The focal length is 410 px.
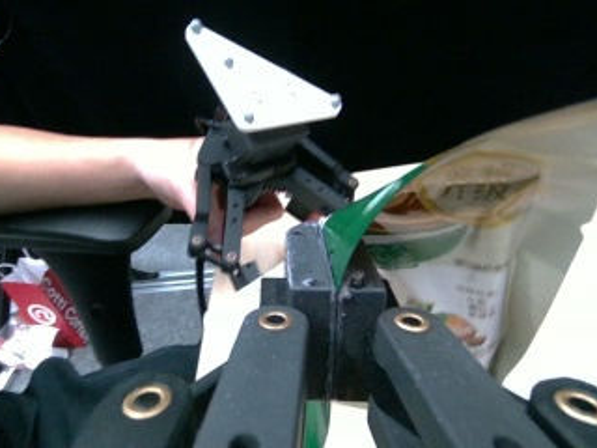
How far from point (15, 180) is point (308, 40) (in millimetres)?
727

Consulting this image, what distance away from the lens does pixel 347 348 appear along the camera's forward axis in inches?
3.14

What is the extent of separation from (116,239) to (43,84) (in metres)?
1.011

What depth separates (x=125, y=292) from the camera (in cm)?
45.5

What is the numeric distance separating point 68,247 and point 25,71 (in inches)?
39.29

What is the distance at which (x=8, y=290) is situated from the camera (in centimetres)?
107.9

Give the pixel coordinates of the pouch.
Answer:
(465, 252)

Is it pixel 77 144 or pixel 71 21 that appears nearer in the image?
pixel 77 144

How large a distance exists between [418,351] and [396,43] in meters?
0.940

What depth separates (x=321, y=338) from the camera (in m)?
0.079

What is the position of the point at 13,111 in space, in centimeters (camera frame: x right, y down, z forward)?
(-83.4, -33.1, 114.2)

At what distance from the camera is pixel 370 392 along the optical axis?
0.076m

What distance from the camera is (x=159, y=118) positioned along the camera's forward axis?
1.104 m

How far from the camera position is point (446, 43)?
2.874 ft

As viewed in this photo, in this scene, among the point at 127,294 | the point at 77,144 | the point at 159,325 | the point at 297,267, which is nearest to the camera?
the point at 297,267

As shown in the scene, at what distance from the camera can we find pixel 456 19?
85.0cm

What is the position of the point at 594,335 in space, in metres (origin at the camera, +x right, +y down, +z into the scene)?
(0.200, 0.075, 0.283)

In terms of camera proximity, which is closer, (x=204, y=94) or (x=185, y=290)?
(x=204, y=94)
